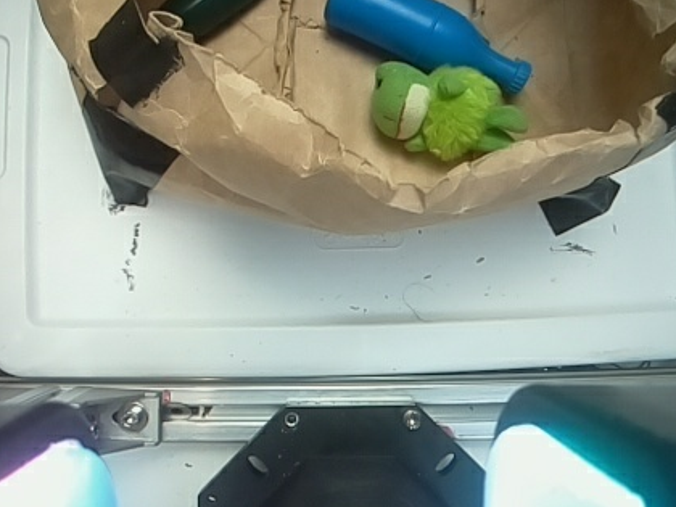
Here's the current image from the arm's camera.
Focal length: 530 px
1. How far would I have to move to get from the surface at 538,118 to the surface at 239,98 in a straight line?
Approx. 192 millimeters.
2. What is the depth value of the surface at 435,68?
Approx. 273 millimeters.
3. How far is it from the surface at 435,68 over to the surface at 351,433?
Approx. 184 millimeters.
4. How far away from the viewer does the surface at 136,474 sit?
Approx. 267 millimeters.
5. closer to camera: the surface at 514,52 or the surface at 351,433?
The surface at 351,433.
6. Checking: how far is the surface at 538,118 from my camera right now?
Approx. 292 millimeters.
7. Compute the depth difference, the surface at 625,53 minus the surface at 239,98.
Approx. 106 millimeters.
